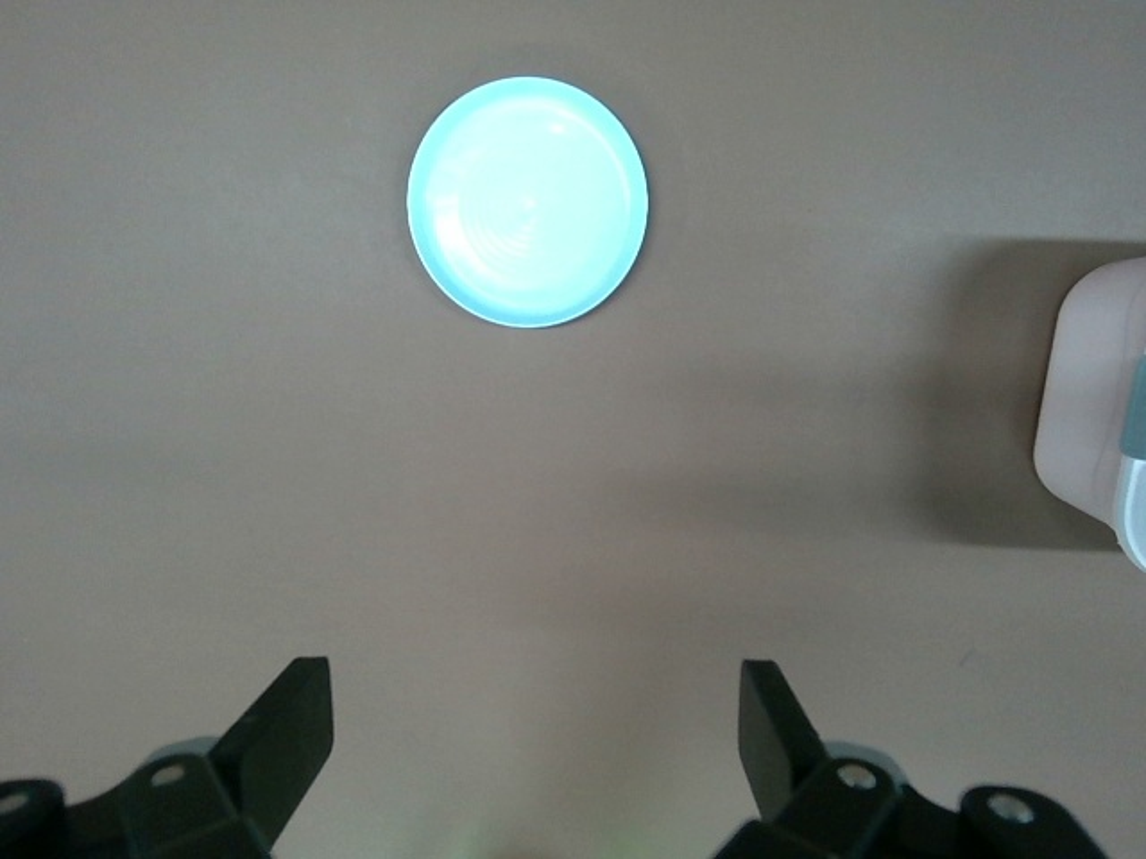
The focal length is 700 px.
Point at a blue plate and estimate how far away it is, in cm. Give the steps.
Position in the image: (527, 201)
Edges: (527, 77), (527, 326)
Size in the image = 326 - 77 = 249 px
Physical size: about 18.4 cm
Distance = focal length * physical size / size in the image = 700 * 18.4 / 249 = 51.7 cm
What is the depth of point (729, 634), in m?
0.623
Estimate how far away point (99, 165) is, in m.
0.547
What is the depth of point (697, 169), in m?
0.542
